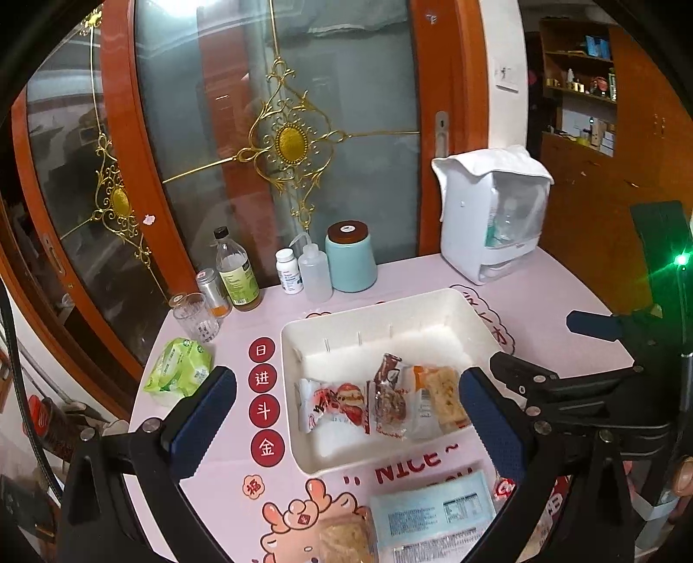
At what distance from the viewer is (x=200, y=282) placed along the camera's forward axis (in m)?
0.513

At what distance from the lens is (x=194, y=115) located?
0.388 m

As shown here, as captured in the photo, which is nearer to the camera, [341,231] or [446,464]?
[446,464]

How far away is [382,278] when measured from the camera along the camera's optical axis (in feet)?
2.060

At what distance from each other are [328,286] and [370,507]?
43.6 cm

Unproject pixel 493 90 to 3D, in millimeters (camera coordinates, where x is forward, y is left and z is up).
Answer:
(430, -365, 497)

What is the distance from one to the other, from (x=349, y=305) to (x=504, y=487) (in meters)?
0.456

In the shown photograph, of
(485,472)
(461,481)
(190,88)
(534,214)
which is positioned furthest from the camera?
(534,214)

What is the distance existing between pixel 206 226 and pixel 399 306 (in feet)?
1.500

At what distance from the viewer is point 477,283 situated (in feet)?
1.849

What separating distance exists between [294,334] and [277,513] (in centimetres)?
28.5

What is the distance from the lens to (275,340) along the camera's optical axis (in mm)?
509

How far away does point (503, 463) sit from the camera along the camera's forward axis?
0.207 feet

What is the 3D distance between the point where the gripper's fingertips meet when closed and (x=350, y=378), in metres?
0.316

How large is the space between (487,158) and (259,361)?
584 millimetres

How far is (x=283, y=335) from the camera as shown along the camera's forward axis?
0.405 m

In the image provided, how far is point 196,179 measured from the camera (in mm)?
472

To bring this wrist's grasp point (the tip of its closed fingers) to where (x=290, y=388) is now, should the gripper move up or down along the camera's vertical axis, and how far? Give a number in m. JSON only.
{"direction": "down", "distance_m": 0.097}

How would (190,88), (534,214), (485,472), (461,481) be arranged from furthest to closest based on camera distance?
(534,214) > (190,88) > (485,472) > (461,481)

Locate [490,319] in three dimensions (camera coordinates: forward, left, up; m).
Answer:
(0.490, -0.299, -0.053)

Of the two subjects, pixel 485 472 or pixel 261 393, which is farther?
pixel 261 393

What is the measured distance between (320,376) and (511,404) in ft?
1.272

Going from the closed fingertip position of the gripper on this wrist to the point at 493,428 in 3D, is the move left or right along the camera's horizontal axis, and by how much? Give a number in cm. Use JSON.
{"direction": "right", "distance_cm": 5.3}

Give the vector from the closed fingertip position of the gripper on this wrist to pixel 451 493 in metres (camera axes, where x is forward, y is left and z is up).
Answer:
(0.101, -0.127, -0.202)

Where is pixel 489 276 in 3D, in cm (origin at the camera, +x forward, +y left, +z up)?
(55.6, -33.7, 4.1)

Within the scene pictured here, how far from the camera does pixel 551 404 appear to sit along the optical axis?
8.5cm

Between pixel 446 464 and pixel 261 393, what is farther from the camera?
pixel 261 393
